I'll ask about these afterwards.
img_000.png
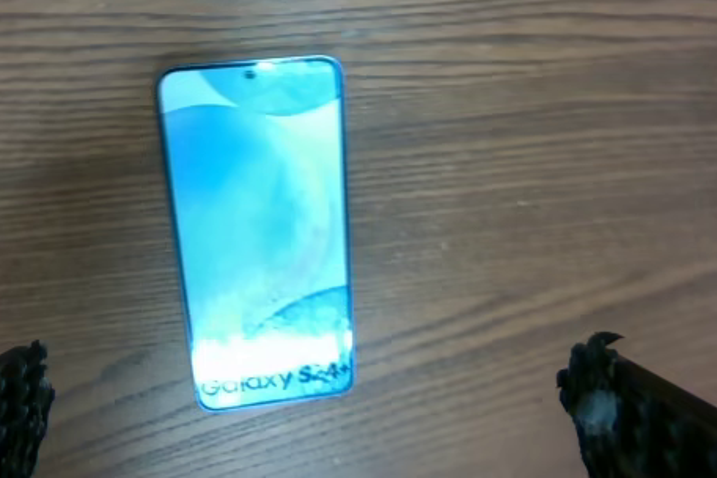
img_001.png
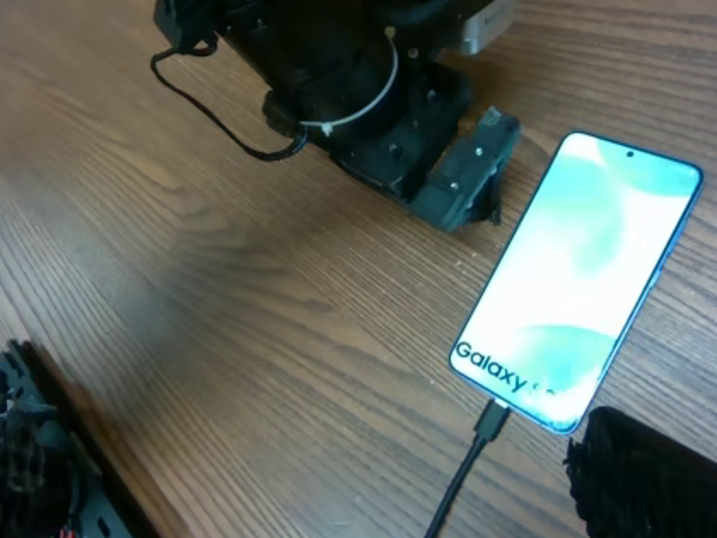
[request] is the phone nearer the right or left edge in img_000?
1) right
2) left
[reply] 2
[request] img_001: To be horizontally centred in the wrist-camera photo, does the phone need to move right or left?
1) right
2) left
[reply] 2
